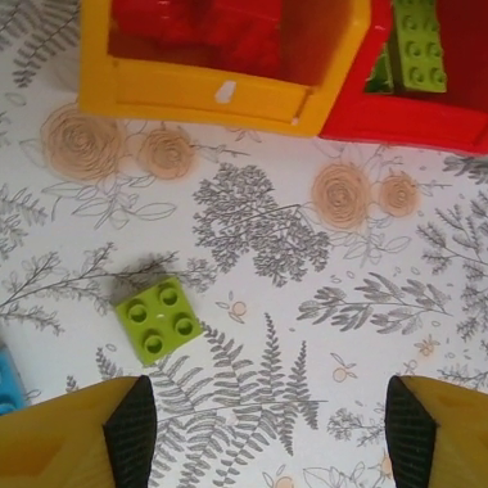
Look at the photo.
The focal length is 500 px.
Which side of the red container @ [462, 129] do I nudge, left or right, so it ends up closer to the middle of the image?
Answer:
Right
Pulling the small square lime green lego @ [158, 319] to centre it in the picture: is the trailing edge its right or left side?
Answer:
Left
